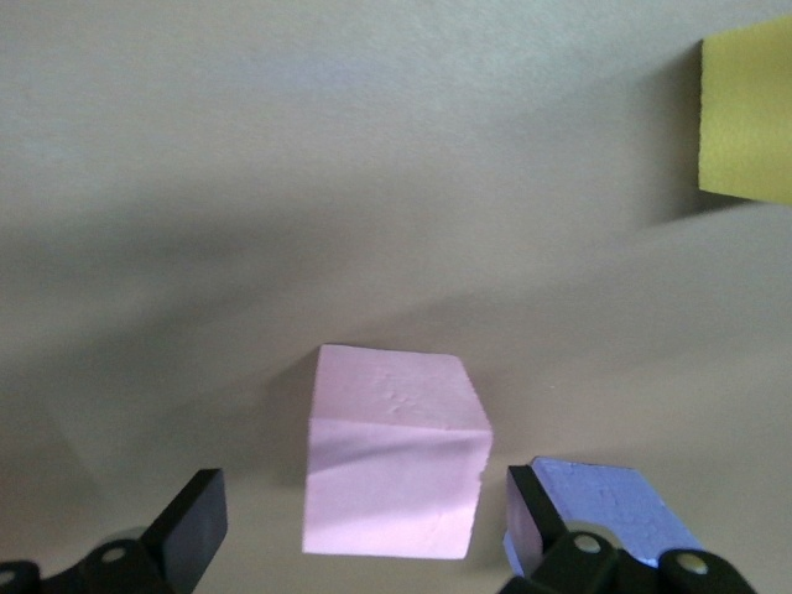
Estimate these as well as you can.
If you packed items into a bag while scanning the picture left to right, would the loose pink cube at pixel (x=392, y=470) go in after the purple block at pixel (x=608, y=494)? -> No
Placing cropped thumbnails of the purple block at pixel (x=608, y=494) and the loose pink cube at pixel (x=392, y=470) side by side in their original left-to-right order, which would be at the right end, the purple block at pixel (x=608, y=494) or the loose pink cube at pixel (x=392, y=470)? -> The purple block
